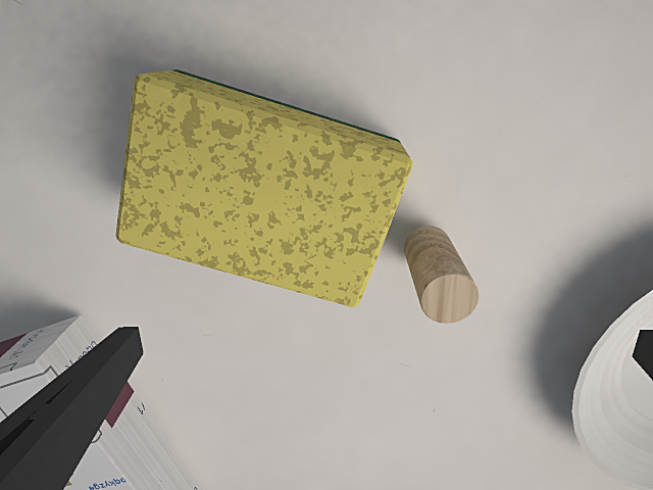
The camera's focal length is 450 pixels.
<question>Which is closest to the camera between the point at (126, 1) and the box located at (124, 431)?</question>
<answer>Going with the point at (126, 1).</answer>
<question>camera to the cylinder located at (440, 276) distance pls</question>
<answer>Approximately 15.5 cm.</answer>
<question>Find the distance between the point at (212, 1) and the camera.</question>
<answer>16.4 cm, roughly.</answer>
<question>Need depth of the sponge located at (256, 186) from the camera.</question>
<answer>Maybe 15.5 cm.</answer>
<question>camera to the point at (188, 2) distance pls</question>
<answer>Close to 16.5 cm.</answer>
